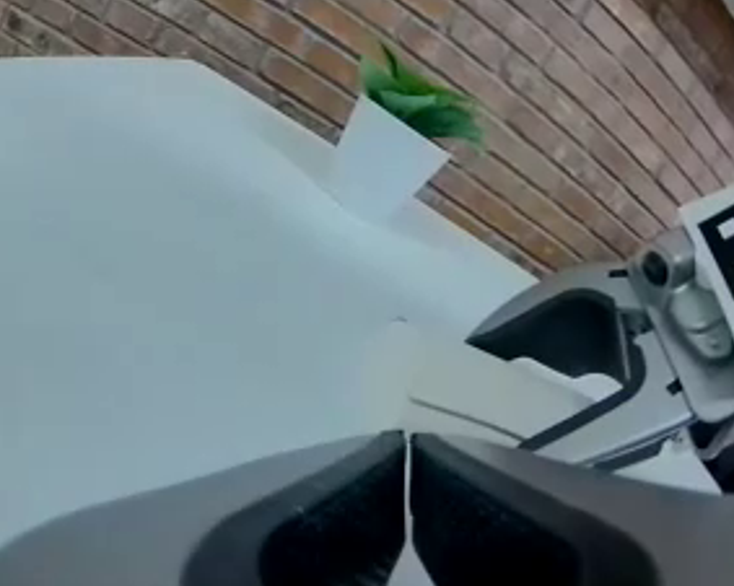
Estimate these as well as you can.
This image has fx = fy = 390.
### Distance from camera to the spot at <514, 390> minus distance to the spot at <574, 491>: what is it?
roughly 14 centimetres

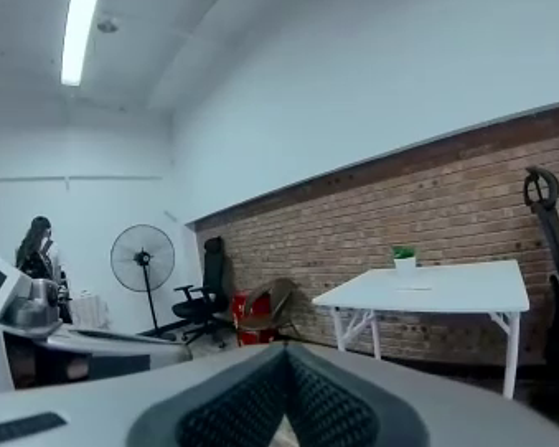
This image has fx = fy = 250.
### Distance from camera to the spot at <116, 281> minus distance to the spot at <330, 302>: what is it?
roughly 178 centimetres

